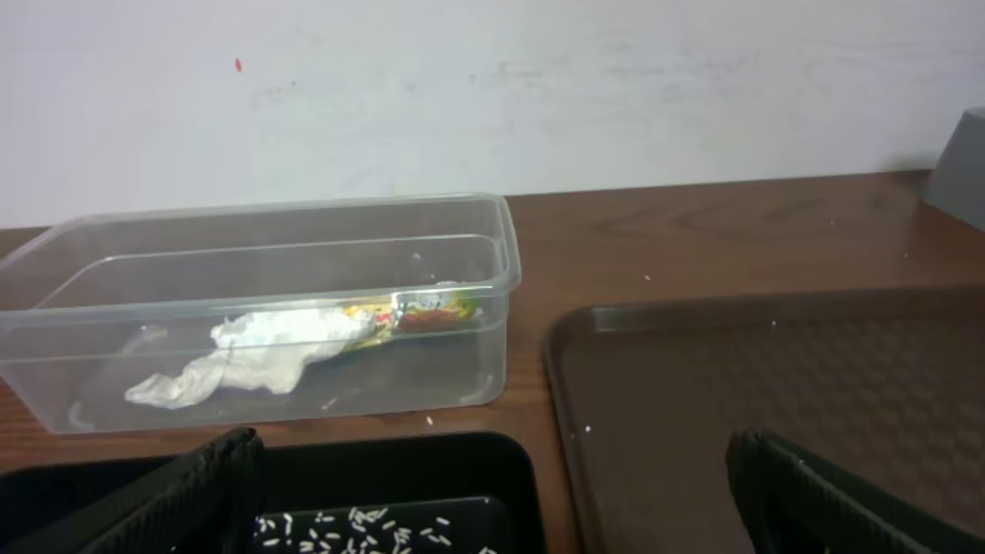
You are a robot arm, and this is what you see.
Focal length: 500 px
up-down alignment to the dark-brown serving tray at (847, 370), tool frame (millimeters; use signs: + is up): -134
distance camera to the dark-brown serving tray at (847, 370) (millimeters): 340
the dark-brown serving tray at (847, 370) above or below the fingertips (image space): above
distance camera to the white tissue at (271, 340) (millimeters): 274
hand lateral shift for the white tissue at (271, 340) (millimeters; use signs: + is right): -123
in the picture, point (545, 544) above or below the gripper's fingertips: below
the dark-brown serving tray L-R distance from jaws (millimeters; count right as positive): 241
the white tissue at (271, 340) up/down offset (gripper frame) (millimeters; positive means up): -80
